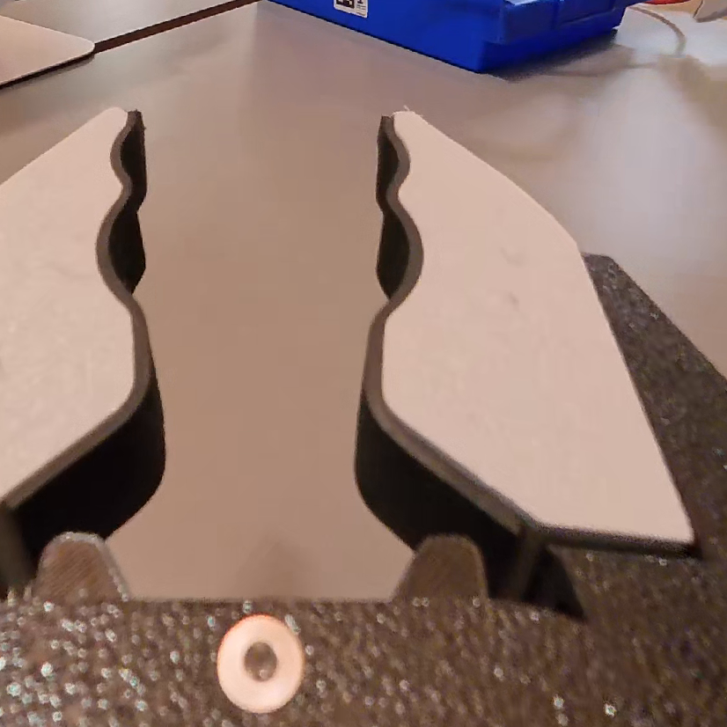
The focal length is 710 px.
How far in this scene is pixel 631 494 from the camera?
0.073 meters

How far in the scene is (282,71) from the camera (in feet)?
1.517

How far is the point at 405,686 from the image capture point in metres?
0.056

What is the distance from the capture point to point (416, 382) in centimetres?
7.9

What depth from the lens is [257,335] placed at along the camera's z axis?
0.863ft

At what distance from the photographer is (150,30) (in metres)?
0.519

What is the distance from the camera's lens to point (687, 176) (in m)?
0.381

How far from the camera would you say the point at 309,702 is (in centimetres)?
5.5

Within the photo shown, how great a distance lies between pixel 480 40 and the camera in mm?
462
